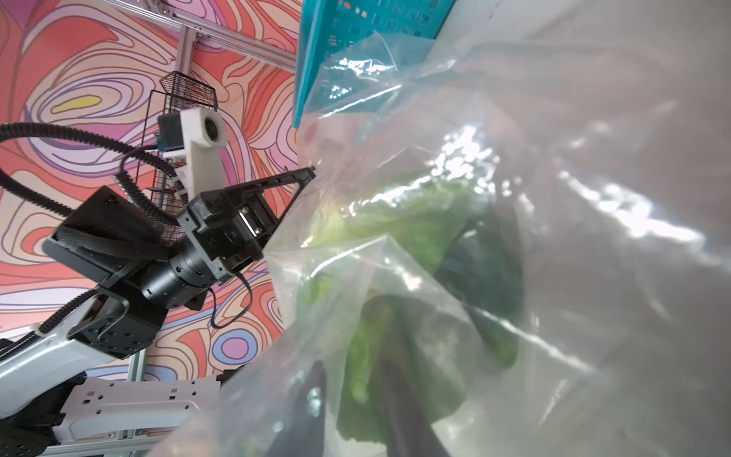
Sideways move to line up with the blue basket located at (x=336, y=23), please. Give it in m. Left 0.014m
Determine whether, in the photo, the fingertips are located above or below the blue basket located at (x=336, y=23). Below
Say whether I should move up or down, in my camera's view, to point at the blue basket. Up
